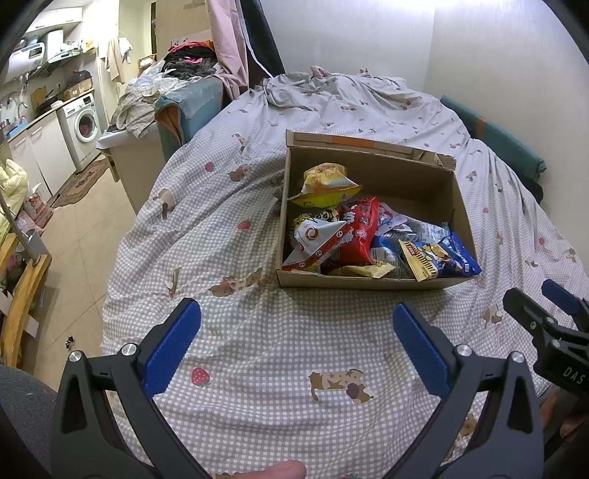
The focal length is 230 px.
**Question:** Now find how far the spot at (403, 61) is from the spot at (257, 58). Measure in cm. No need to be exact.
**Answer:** 113 cm.

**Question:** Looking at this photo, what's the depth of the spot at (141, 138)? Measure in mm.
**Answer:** 654 mm.

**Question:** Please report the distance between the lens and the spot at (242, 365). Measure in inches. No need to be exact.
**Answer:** 9 in.

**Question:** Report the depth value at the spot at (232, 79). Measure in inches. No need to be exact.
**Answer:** 32 in.

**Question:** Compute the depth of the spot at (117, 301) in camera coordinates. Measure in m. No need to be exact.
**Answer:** 0.24 m.

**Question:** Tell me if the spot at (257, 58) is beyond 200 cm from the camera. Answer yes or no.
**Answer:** No.

